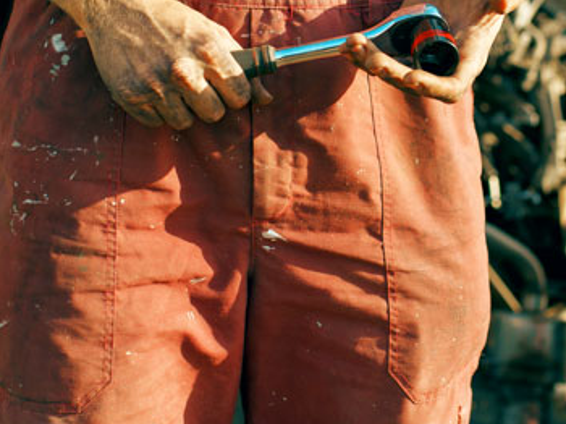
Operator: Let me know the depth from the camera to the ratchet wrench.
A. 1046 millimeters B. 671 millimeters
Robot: A
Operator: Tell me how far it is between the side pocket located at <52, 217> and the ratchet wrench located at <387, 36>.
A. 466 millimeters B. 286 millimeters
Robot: B
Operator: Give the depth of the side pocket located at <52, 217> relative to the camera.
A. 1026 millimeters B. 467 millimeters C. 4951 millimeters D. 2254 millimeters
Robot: A
